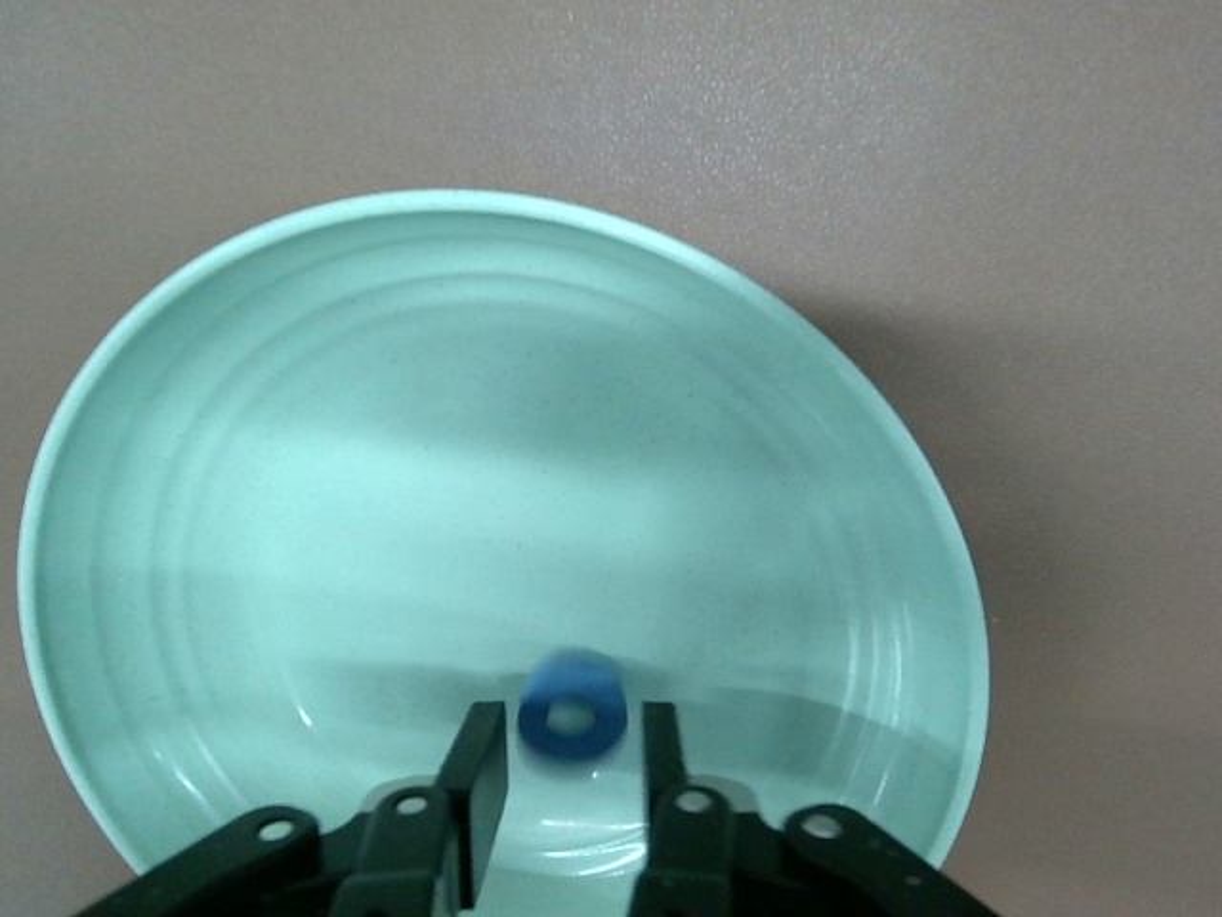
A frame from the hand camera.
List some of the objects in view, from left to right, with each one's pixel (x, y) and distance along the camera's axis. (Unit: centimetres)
light green plate: [333, 490], 16.0 cm
blue cylinder: [571, 705], 16.2 cm

